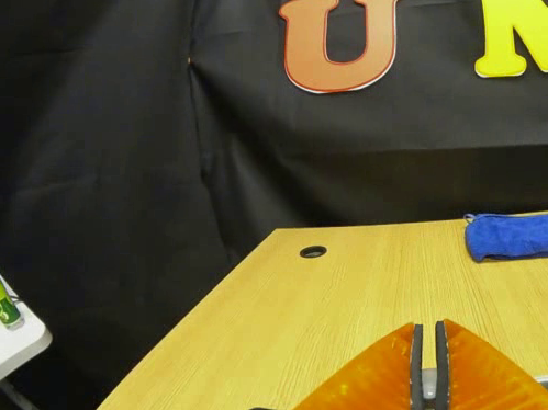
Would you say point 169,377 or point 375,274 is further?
point 375,274

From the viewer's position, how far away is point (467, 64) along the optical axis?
0.57m

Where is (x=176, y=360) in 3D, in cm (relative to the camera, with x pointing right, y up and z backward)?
(-14.3, -20.9, -39.0)

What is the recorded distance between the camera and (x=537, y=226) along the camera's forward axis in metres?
0.47

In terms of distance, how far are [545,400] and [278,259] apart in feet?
1.96

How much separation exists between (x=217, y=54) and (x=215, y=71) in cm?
5.3

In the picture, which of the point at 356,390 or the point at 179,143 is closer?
the point at 356,390

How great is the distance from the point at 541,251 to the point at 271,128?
0.63 metres

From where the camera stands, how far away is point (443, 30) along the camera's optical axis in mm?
581

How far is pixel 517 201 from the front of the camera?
0.59 metres

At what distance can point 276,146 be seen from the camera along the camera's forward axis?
2.655 feet

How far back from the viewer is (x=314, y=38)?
2.382 feet

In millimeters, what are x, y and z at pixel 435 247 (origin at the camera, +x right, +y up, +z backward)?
(277, -88, -563)

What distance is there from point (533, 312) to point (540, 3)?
0.69m

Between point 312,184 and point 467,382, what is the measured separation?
28.25 inches

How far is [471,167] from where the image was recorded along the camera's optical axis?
24.03 inches

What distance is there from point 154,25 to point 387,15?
590mm

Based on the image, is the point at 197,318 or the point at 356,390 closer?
the point at 356,390

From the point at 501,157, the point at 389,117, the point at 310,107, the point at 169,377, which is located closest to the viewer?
the point at 169,377

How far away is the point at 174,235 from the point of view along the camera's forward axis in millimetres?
856

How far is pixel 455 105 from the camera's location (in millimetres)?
598

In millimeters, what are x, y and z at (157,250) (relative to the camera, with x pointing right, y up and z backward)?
(-295, -123, -825)

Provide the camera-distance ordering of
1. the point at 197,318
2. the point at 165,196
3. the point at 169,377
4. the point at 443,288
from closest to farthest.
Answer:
the point at 169,377
the point at 443,288
the point at 197,318
the point at 165,196
